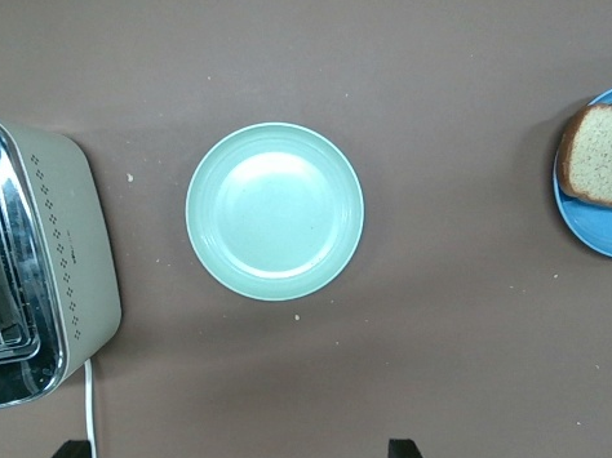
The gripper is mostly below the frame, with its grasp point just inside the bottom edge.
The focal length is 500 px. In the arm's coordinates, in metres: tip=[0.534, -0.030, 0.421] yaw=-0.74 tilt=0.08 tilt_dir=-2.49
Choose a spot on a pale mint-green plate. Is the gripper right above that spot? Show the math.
Pale mint-green plate: pixel (273, 210)
Spot straight below the gripper: (270, 254)
Gap right in the image: about 0.004 m
Gap up in the image: about 0.051 m
Image right, in the arm's axes = (cos(yaw), sin(yaw)) = (cos(-0.74), sin(-0.74)) = (0.738, -0.674)
Image up, in the arm's axes = (-sin(yaw), cos(yaw)) = (0.674, 0.738)
Move = gap right * image right + gap up * image up = 0.004 * (0.738, -0.674) + 0.051 * (0.674, 0.738) = (0.037, 0.035) m
Target = tip + move = (0.534, -0.030) + (0.037, 0.035) = (0.571, 0.005) m
Distance to move = sqrt(0.037^2 + 0.035^2) = 0.051 m
Lined up (within 0.02 m)? 0.051 >= 0.02, so no
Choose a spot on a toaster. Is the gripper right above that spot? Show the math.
Toaster: pixel (69, 249)
Spot straight below the gripper: (270, 254)
Gap right in the image: about -0.181 m
Gap up in the image: about 0.027 m
Image right, in the arm's axes = (cos(yaw), sin(yaw)) = (cos(-0.74), sin(-0.74)) = (0.738, -0.674)
Image up, in the arm's axes = (-sin(yaw), cos(yaw)) = (0.674, 0.738)
Move = gap right * image right + gap up * image up = -0.181 * (0.738, -0.674) + 0.027 * (0.674, 0.738) = (-0.115, 0.142) m
Target = tip + move = (0.534, -0.030) + (-0.115, 0.142) = (0.419, 0.112) m
Distance to move = sqrt((-0.115)^2 + 0.142^2) = 0.183 m
Lined up (within 0.02 m)? 0.183 >= 0.02, so no
